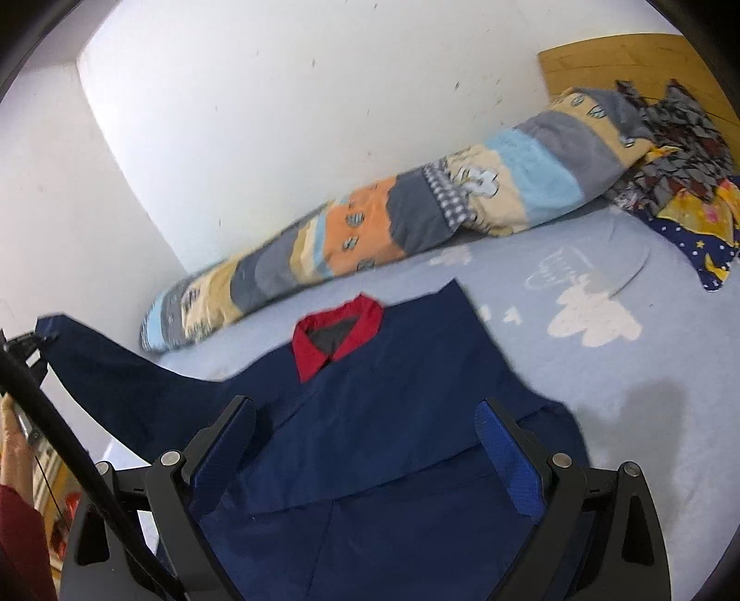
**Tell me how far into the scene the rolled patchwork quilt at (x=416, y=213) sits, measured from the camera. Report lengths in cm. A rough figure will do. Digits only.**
53

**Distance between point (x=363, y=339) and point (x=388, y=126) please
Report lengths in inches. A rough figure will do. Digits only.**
34

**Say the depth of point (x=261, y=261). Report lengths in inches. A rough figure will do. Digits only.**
28

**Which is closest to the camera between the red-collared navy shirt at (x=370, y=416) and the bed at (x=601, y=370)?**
bed

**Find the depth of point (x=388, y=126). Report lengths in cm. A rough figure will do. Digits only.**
89

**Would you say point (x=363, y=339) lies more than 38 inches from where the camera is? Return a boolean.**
false

